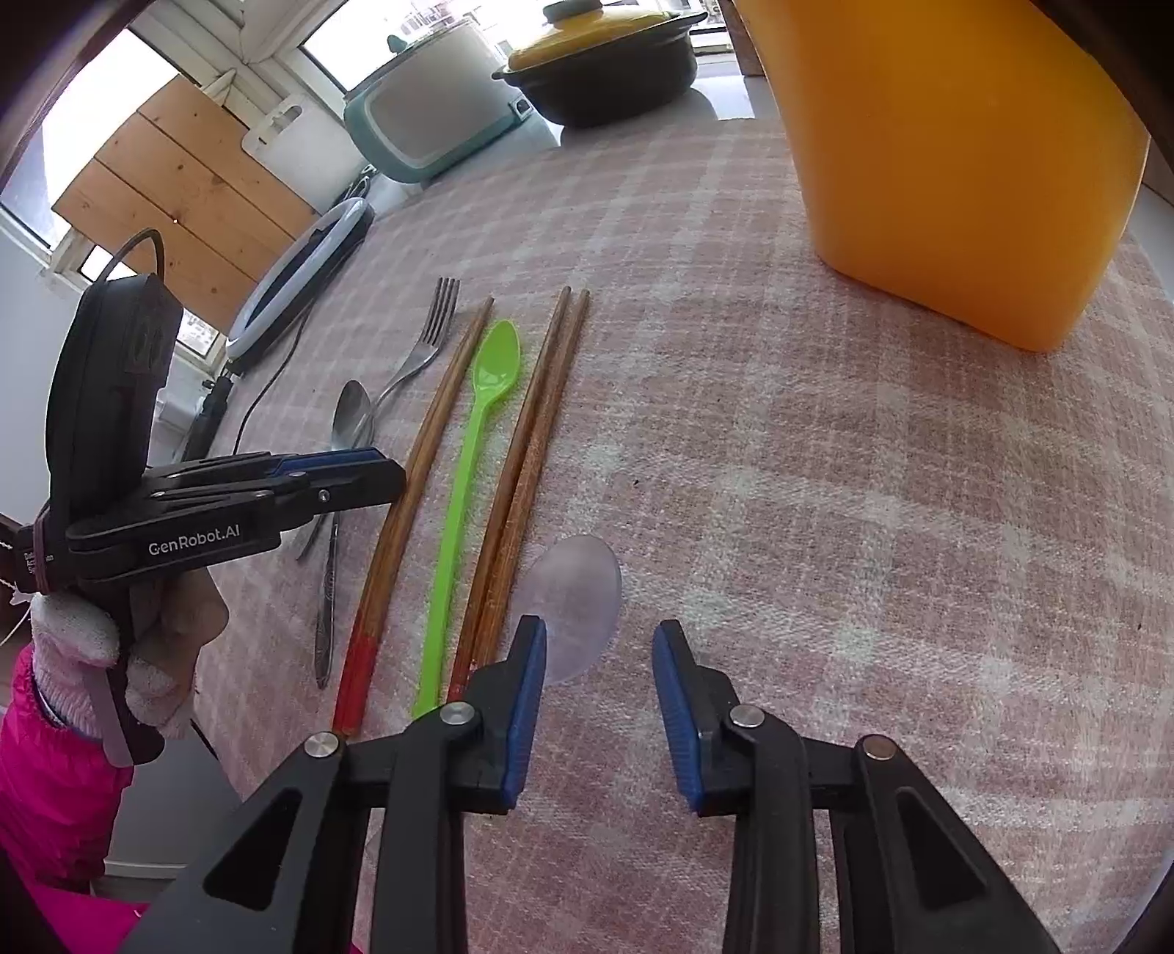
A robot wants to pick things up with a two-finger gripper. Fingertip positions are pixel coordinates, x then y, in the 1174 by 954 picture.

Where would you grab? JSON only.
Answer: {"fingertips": [[450, 461], [504, 454]]}

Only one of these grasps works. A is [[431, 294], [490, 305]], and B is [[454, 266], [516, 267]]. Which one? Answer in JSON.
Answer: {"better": "A", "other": "misses"}

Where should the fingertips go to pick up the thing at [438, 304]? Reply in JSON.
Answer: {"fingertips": [[427, 301], [484, 305]]}

